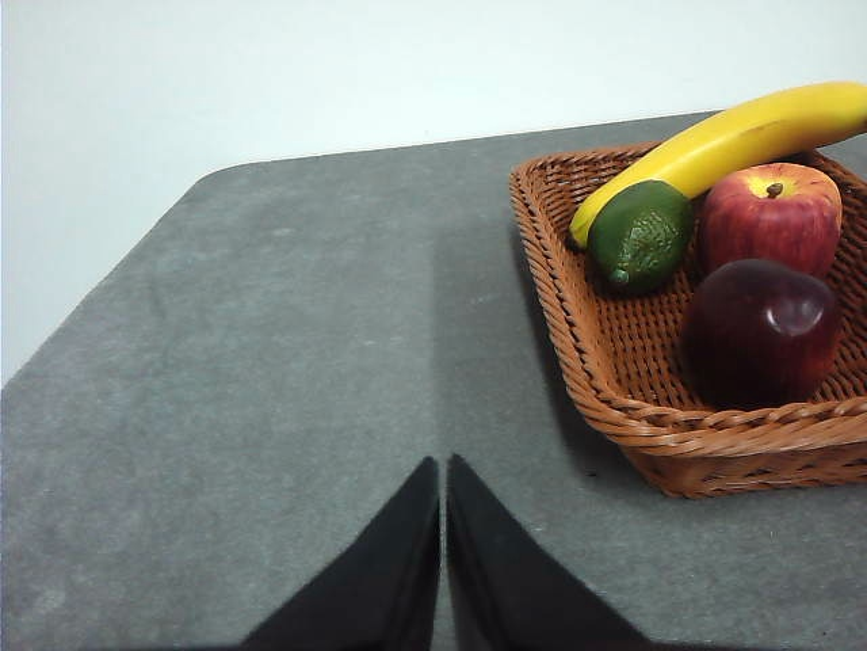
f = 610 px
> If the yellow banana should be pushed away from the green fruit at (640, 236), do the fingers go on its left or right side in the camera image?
left
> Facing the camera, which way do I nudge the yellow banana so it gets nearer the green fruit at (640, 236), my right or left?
right
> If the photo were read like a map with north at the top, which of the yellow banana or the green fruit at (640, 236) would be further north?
the yellow banana
